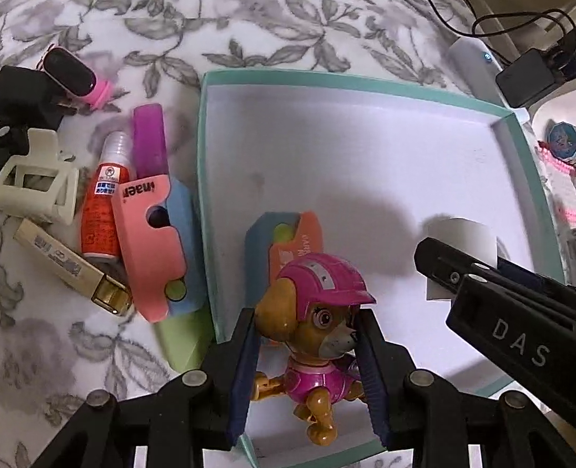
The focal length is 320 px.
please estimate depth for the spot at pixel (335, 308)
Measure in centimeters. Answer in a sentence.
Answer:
Looking through the camera, the spot at pixel (335, 308) is about 10.8cm away.
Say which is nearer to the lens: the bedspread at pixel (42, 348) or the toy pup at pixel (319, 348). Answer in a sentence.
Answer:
Comparing how far the bedspread at pixel (42, 348) and the toy pup at pixel (319, 348) are from the camera, the nearer is the toy pup.
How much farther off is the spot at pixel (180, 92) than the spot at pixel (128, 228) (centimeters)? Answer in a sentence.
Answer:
The extra depth of the spot at pixel (180, 92) over the spot at pixel (128, 228) is 5.6cm.
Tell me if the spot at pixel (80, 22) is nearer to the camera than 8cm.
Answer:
No.
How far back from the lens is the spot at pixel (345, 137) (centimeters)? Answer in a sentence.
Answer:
The depth of the spot at pixel (345, 137) is 21.7cm.
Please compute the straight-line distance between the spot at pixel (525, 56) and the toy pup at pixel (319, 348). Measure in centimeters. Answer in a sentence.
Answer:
The direct distance between the spot at pixel (525, 56) and the toy pup at pixel (319, 348) works out to 32.1cm.
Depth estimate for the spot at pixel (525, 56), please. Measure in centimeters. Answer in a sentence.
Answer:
The spot at pixel (525, 56) sits 21.2cm from the camera.
